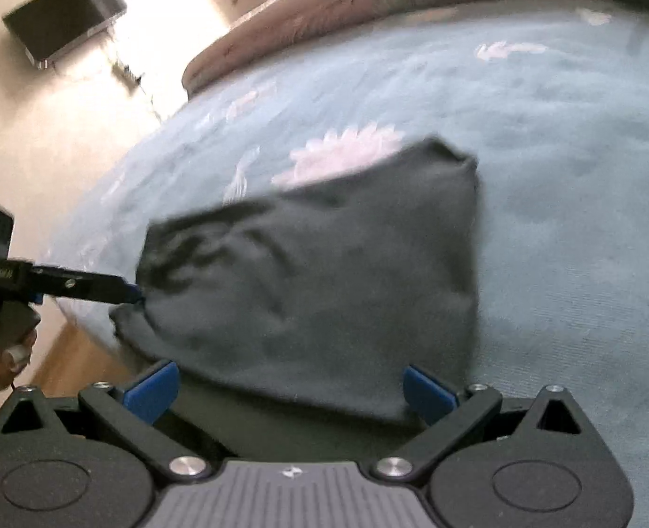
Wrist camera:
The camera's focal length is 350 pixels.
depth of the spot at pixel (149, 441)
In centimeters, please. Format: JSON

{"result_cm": 5.9}

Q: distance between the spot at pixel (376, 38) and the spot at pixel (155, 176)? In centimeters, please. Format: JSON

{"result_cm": 54.9}

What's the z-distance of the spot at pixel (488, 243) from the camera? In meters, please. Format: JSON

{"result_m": 0.199}

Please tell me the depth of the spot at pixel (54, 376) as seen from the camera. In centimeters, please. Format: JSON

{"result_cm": 128.2}

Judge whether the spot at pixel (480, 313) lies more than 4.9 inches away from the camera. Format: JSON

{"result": true}

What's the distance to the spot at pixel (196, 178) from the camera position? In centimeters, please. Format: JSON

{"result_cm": 50.0}

